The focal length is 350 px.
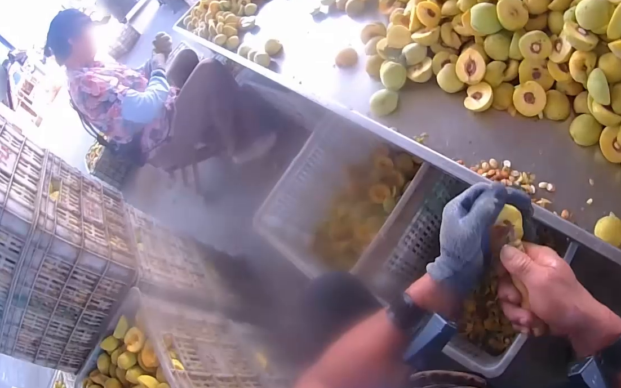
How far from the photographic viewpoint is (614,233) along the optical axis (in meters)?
0.354

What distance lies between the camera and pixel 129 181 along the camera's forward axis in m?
2.197

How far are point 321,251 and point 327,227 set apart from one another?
80mm

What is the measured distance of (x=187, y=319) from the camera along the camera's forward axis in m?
0.778

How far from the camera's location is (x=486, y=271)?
35.8cm

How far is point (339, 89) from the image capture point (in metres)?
0.802

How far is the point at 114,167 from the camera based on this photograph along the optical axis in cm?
237.4

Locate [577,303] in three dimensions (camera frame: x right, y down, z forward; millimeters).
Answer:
(255, 121, 257)

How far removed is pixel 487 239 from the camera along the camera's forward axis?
0.344 metres

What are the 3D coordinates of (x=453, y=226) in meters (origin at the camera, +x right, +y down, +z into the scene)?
(0.158, 0.039, 0.362)

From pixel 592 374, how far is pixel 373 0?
96.2cm

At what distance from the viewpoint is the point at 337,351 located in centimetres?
36.5

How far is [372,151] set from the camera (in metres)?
0.972

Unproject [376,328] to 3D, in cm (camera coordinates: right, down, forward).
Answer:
(7.2, 15.9, 38.0)

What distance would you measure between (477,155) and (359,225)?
1.523 feet

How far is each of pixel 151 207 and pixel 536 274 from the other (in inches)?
89.69

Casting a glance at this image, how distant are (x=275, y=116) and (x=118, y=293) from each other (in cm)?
98.9
